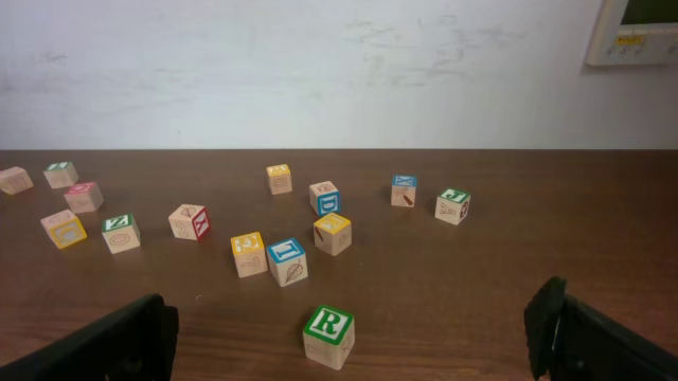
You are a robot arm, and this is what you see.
[INFO] depth of the spot at column 357, row 345: 27.6cm
[INFO] depth to the spot at column 556, row 33: 50.7cm
[INFO] nearer item, the spot at column 202, row 209 vs the spot at column 614, row 41: the spot at column 202, row 209
[INFO] far object the spot at column 432, row 169 vs the spot at column 631, row 262: the spot at column 432, row 169
[INFO] depth at the spot at column 197, row 50: 56.2cm
